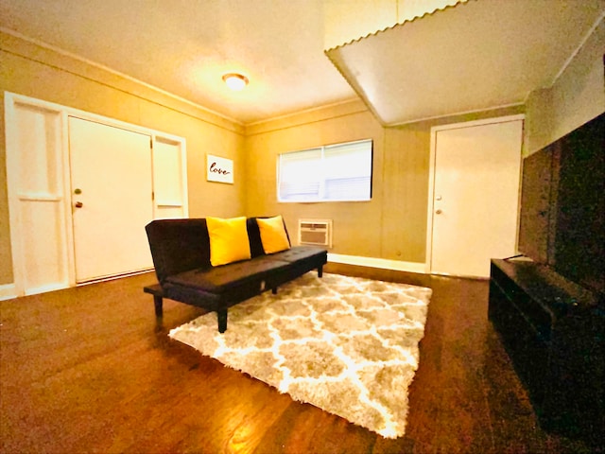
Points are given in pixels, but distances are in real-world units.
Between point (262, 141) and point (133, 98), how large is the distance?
214cm

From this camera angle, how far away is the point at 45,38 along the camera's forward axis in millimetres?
2389

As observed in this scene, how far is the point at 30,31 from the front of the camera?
7.52ft

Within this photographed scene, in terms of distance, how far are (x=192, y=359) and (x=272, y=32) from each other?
9.44ft

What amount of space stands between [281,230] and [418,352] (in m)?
1.90

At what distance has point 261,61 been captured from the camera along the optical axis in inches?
108

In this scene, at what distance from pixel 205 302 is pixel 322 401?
982 millimetres

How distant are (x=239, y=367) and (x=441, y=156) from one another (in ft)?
11.4

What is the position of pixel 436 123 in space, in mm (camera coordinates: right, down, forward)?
(1874, -1450, 3242)

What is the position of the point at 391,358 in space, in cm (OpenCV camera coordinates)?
(52, 77, 135)

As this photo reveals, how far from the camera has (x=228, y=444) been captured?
855mm

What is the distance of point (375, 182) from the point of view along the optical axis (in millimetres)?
3654

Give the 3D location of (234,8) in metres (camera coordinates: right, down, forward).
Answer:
(-0.59, -1.90, 2.02)

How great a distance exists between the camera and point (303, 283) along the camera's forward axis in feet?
9.00

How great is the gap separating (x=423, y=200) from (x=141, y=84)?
4.31m

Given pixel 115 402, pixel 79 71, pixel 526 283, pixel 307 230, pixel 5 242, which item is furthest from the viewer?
pixel 307 230

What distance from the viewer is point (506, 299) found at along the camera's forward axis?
1537 millimetres

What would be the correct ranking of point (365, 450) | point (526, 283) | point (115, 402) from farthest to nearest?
point (526, 283), point (115, 402), point (365, 450)

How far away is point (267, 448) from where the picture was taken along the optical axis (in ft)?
2.75

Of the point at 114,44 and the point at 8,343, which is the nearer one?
the point at 8,343

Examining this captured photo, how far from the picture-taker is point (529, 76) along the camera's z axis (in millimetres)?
2301

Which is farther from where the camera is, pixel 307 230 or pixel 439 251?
pixel 307 230

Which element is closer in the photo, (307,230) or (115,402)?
(115,402)
